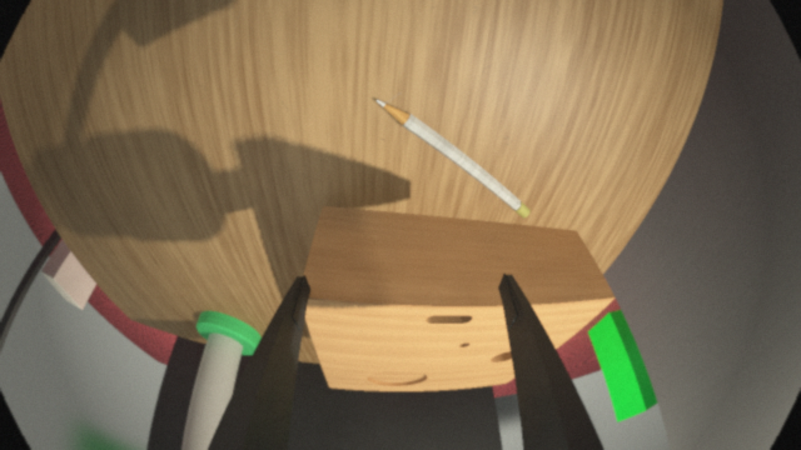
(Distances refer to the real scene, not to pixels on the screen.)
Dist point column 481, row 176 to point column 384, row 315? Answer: About 0.089 m.
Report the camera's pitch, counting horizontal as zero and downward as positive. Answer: About 48 deg.
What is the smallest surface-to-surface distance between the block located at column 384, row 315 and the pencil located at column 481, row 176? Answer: About 0.010 m.
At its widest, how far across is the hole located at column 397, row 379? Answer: About 0.051 m.
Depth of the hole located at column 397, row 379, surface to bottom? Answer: About 0.004 m.
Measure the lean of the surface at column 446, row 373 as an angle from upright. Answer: About 90 deg.
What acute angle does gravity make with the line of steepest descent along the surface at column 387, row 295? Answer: About 0 deg.
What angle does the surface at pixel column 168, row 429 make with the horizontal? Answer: About 90 deg.
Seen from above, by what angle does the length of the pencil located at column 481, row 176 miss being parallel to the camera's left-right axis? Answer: About 37 deg.
